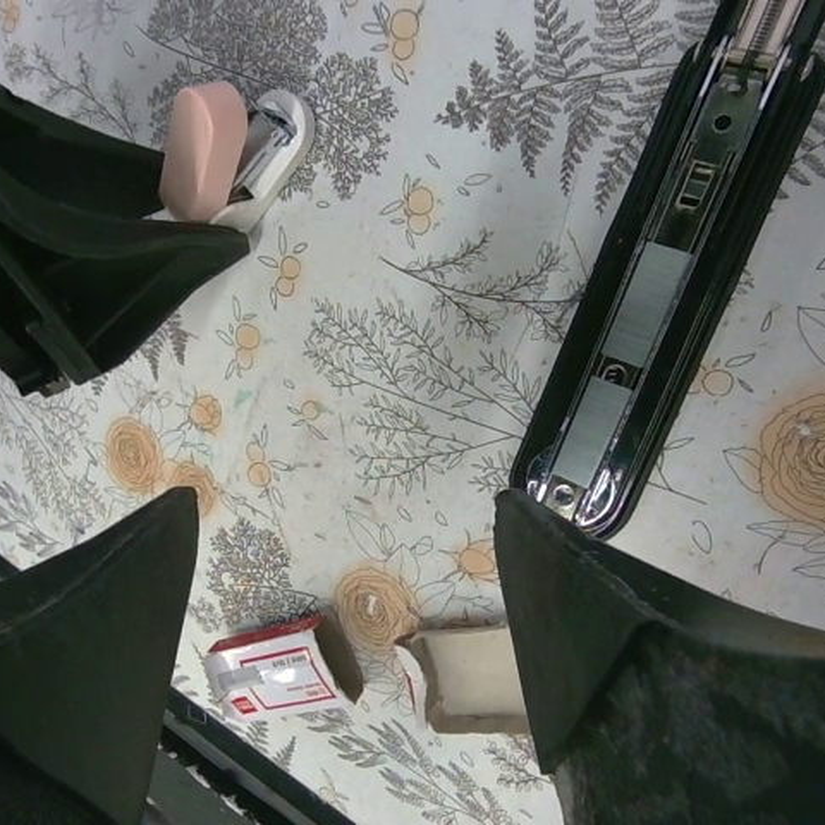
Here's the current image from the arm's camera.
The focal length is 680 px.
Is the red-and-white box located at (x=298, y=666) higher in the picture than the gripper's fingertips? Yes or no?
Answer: no
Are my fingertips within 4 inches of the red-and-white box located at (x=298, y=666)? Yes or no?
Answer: no
